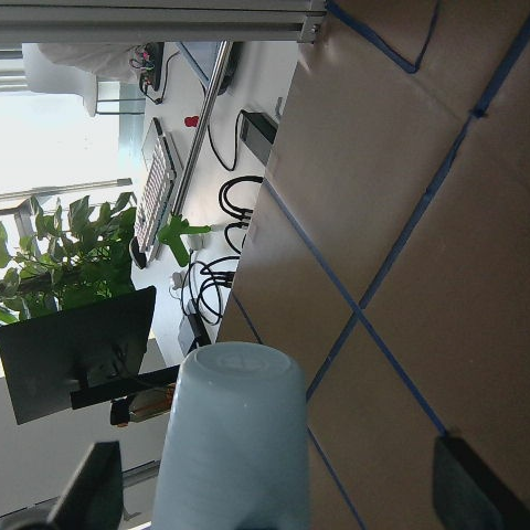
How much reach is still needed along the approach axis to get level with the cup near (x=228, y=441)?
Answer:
~39 mm
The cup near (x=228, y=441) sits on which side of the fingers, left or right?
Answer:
left
